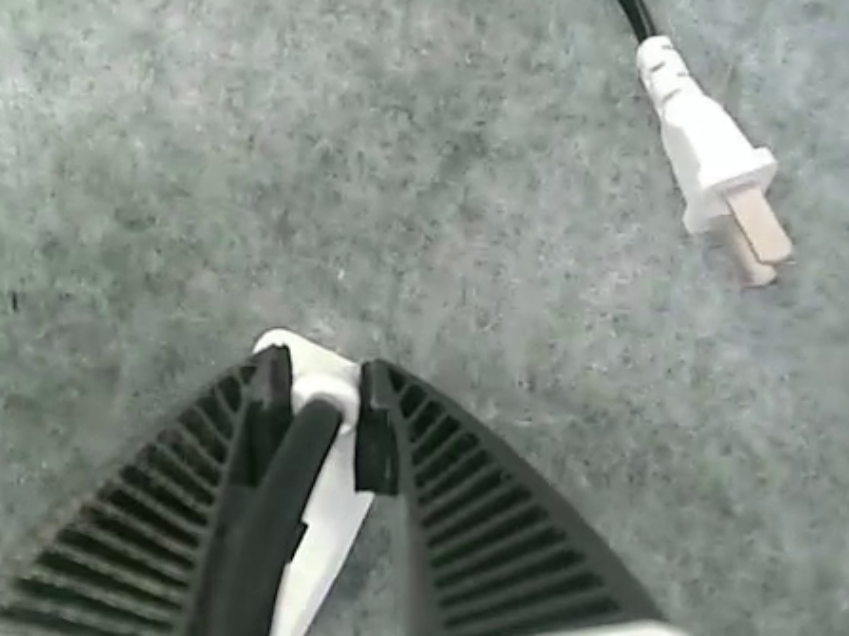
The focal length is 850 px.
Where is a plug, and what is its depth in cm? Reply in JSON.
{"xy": [722, 173], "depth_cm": 15.2}
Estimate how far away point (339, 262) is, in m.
0.17
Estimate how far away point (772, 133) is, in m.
0.18
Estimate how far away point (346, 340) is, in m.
0.17
